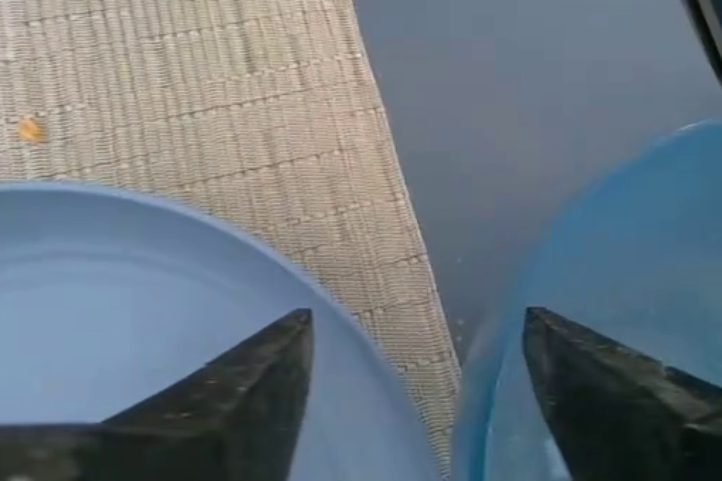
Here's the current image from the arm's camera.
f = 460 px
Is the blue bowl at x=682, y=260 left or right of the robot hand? Right.
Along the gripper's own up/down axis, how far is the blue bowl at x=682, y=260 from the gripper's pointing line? Up 0.7 cm.
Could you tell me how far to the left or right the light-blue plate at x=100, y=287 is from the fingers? Left 9.5 cm.
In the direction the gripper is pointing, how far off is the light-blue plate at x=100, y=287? 2.7 cm.
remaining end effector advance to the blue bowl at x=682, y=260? 3.0 cm.
